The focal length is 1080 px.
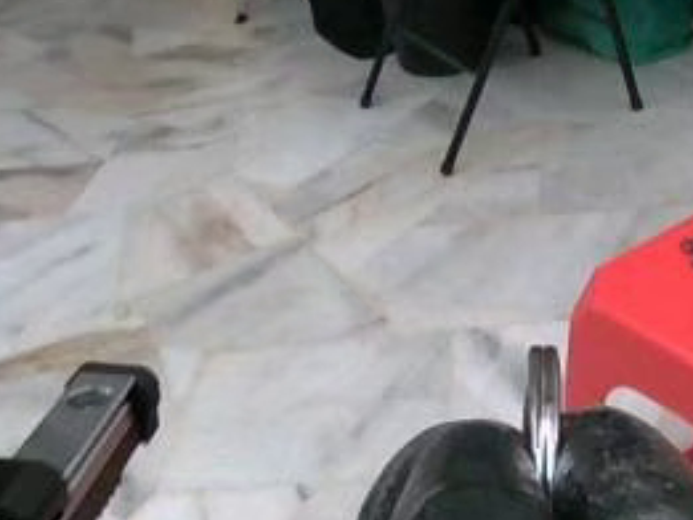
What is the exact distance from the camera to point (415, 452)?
0.287 feet

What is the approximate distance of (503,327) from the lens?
155.1cm

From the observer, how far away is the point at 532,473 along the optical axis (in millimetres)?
78

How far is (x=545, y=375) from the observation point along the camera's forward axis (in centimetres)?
10.9

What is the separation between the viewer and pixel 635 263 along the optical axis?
844 millimetres
